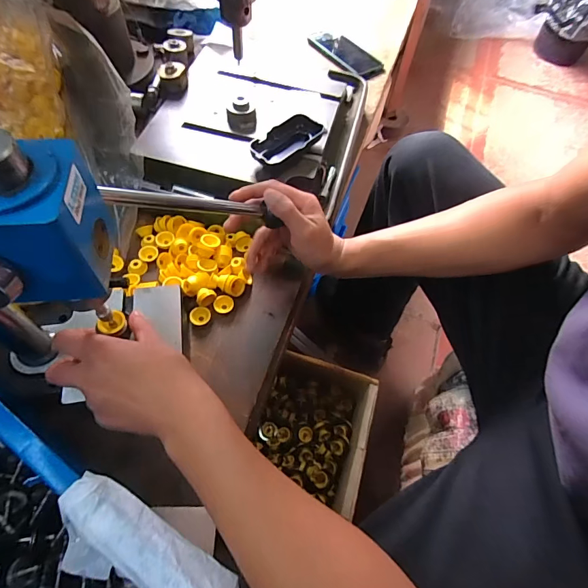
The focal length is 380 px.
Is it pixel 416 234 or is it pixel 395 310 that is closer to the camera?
pixel 416 234

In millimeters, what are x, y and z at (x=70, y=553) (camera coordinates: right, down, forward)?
(-172, 200, 293)

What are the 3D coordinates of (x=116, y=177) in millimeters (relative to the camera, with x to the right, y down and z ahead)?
(-240, -158, 514)

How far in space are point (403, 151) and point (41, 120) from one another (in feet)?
1.603

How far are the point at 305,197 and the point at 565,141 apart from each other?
1.364 meters

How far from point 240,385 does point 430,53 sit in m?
1.502

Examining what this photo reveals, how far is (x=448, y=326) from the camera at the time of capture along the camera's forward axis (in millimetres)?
536

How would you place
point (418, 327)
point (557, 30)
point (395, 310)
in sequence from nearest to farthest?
point (395, 310)
point (418, 327)
point (557, 30)

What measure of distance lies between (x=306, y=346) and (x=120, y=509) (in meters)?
0.644

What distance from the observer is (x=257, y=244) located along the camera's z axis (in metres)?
0.449

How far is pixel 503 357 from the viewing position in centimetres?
47.8

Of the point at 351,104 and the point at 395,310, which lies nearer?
the point at 351,104

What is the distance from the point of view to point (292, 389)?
2.344ft

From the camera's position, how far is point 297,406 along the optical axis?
0.704m

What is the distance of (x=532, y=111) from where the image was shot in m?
1.423

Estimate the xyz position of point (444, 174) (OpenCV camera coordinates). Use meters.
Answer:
(0.184, -0.146, 0.464)

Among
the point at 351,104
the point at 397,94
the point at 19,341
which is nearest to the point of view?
the point at 19,341

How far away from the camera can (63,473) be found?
26.7 cm

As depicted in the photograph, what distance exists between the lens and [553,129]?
1.369 meters

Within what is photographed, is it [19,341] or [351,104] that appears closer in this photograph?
[19,341]

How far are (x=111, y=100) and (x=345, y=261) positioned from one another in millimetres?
419

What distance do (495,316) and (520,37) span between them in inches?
68.73

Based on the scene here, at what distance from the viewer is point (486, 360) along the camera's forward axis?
48.7cm
